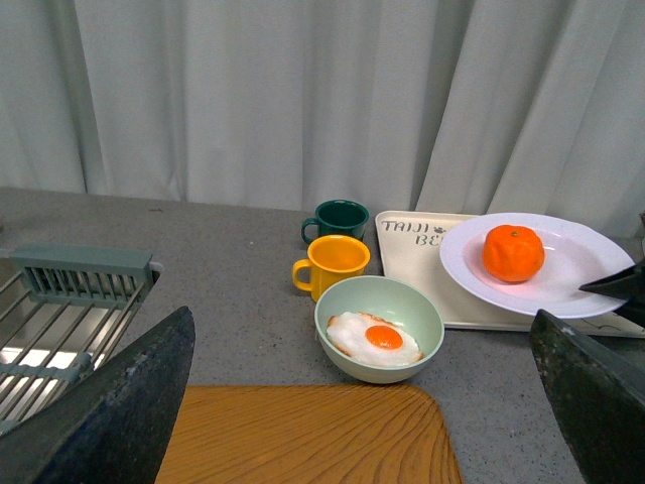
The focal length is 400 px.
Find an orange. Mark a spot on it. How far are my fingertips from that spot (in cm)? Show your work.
Where the fingertips would meet: at (362, 321), depth ≈ 10.2 cm
Orange: at (512, 252), depth ≈ 50.7 cm
Forward = object depth − fingertip depth = 50.7 − 10.2 = 40.5 cm
Right of the fingertips ≈ 23.1 cm
Down from the fingertips ≈ -1.3 cm
Total distance = √(forward² + right² + down²) = √(40.5² + 23.1² + (-1.3)²) = 46.6 cm
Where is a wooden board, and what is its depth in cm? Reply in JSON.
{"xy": [301, 434], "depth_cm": 35.2}
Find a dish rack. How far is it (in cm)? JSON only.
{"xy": [72, 303], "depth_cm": 58.5}
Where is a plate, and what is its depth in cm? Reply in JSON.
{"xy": [574, 258], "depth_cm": 55.1}
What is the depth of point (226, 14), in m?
0.554
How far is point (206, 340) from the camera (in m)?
0.456
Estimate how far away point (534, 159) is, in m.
0.629
